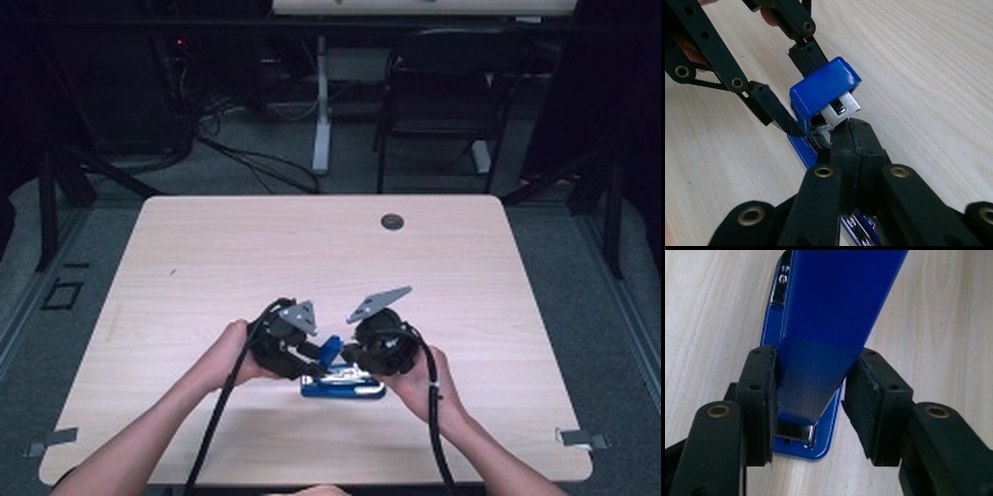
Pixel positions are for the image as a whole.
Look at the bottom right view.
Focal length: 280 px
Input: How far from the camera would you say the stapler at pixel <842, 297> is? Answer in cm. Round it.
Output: Somewhere near 7 cm.
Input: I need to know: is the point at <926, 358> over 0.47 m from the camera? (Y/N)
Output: N
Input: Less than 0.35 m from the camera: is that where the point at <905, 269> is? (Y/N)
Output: Y
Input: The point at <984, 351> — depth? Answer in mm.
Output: It's about 203 mm away.
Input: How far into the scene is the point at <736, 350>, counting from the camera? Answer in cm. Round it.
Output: Approximately 17 cm.
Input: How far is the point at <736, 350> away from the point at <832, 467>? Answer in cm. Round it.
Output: Estimated: 9 cm.
